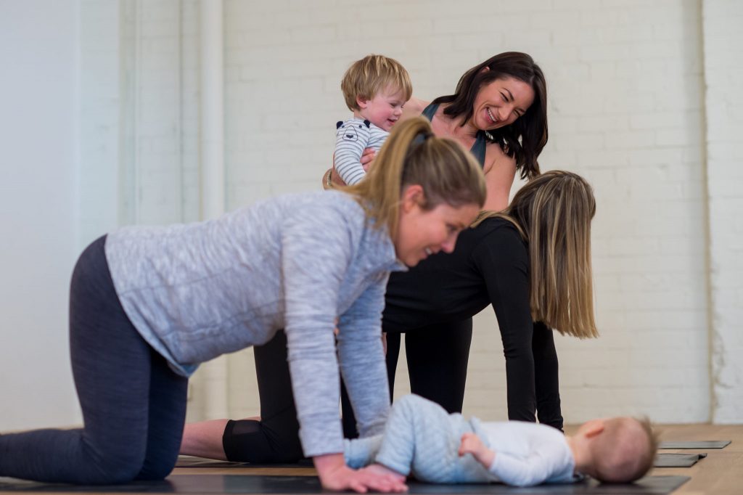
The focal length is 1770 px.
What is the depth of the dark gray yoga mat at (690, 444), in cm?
663.3
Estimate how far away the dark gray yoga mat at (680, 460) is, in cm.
541.4
